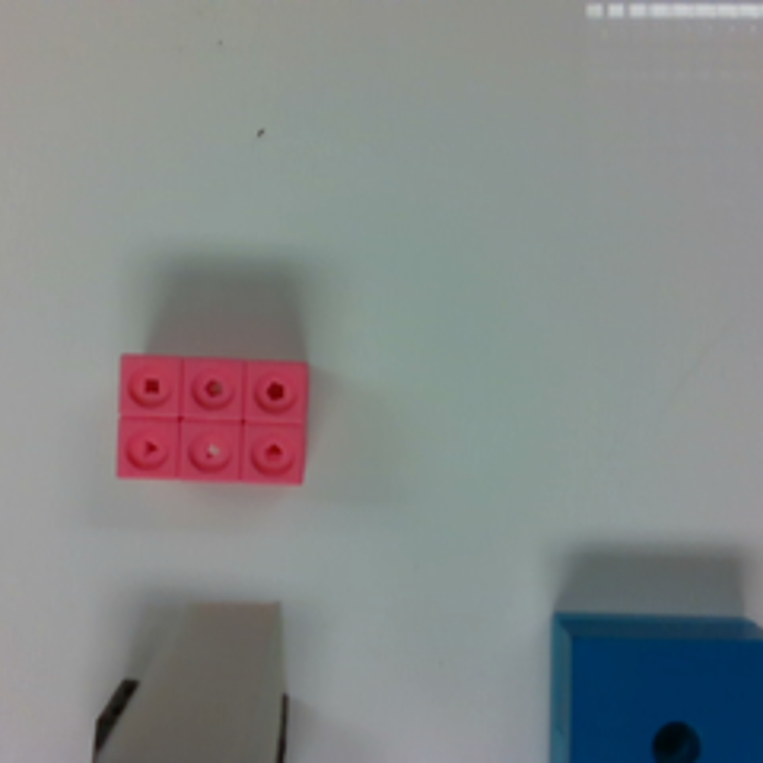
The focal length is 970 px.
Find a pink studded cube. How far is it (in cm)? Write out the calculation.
Location: (274, 386)
Opposite edges: (246, 392), (306, 392)
Apparent size = 306 - 246 = 60 px
Physical size: about 1.9 cm
Depth = focal length * physical size / apparent size = 970 * 1.9 / 60 = 30.7 cm
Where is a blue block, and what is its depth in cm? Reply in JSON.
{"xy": [653, 691], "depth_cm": 30.6}
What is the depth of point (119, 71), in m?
0.337
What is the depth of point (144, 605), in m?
0.338
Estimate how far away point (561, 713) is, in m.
0.322
